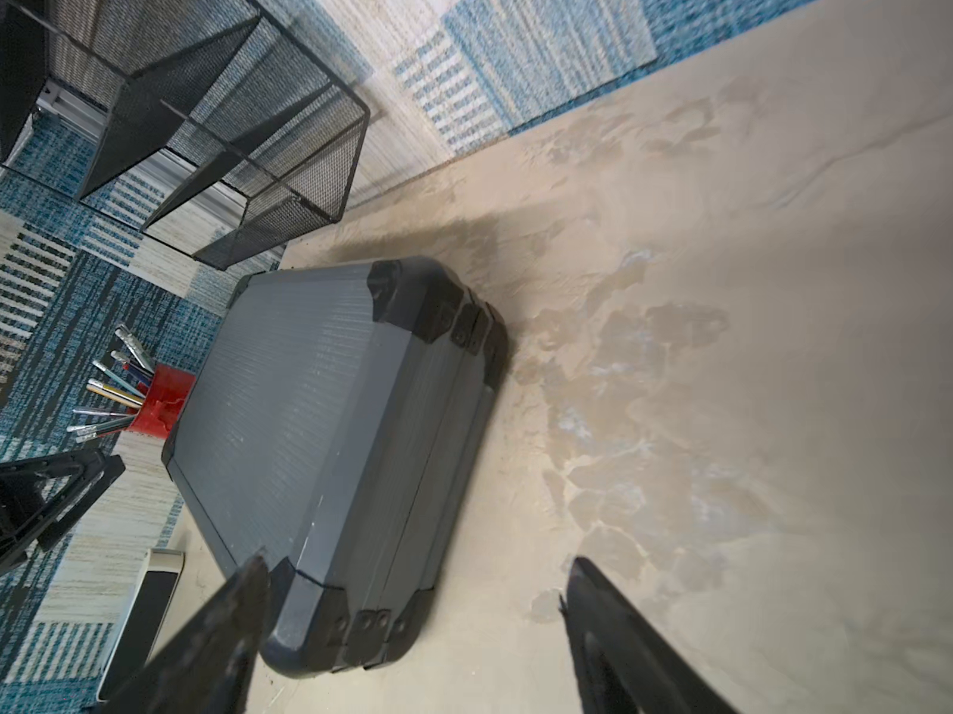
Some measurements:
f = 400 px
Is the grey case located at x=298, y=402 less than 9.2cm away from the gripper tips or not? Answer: no
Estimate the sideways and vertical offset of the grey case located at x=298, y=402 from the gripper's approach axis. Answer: left 8.3cm; down 5.9cm
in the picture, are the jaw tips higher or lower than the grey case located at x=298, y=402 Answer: lower
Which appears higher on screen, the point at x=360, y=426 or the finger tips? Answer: the point at x=360, y=426
